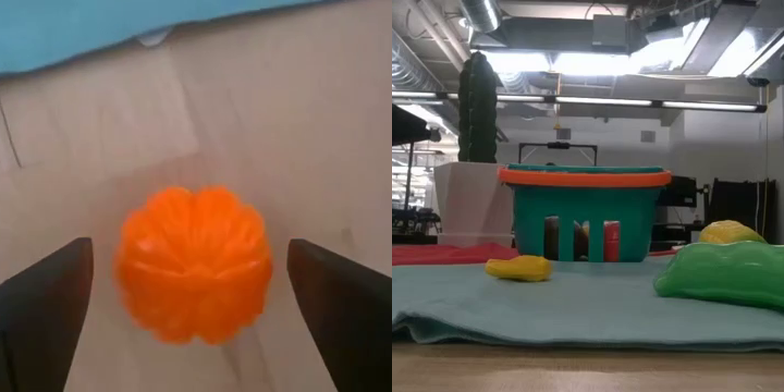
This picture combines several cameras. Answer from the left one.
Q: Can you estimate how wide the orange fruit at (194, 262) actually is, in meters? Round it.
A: I'd say 0.05 m.
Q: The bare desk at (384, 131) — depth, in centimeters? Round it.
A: That's 14 cm.
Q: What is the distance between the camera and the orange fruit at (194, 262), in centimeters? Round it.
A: 10 cm.
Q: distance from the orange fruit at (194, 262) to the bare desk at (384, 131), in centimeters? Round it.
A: They're about 9 cm apart.
